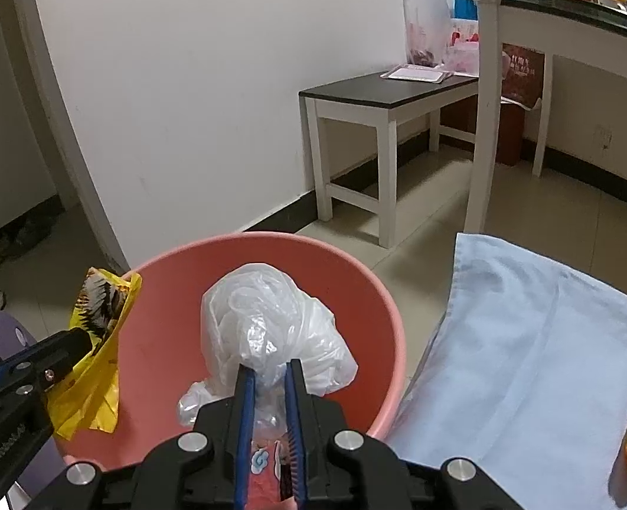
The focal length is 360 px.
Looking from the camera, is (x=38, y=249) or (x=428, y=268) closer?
(x=428, y=268)

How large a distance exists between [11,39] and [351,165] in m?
1.757

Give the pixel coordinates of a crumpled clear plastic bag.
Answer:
[267,328]

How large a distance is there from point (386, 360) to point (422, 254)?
3.126 ft

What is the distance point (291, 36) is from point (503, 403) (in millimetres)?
1038

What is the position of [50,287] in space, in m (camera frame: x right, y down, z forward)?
(-0.984, 0.107, 1.105)

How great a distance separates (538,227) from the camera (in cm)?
118.2

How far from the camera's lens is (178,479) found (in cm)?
5.9

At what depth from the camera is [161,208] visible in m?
0.831

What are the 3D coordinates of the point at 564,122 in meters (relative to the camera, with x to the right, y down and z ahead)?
(1.237, -0.658, 1.380)

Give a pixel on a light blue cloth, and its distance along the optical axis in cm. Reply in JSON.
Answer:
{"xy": [538, 353], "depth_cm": 20.9}

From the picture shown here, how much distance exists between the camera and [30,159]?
1.420 meters

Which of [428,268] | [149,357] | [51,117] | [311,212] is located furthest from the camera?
[311,212]

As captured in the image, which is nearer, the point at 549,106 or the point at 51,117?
the point at 51,117

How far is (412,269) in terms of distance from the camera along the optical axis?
1.048 metres

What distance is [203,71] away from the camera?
77.4 centimetres

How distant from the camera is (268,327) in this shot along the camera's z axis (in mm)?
117

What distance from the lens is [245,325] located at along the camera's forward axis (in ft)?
0.373

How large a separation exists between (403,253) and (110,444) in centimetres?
101.3
